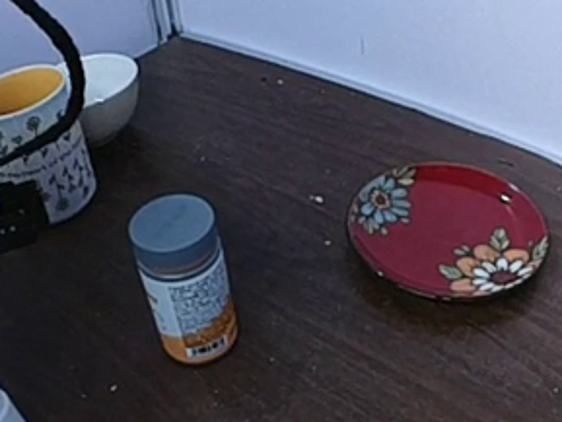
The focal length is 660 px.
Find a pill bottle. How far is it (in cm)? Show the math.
Location: (175, 236)
Edge pixels: (145, 289), (224, 269)
Span in pixels = √((224 - 145)² + (289 - 269)²) = 81 px
Actual span ≈ 4.9 cm
Depth = focal length · actual span / span in pixels = 660 · 4.9 / 81 = 39.9 cm
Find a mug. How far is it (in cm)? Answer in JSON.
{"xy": [14, 90], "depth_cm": 52.9}
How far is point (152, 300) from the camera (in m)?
0.41
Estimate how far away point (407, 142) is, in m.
0.61
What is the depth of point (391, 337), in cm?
45.0
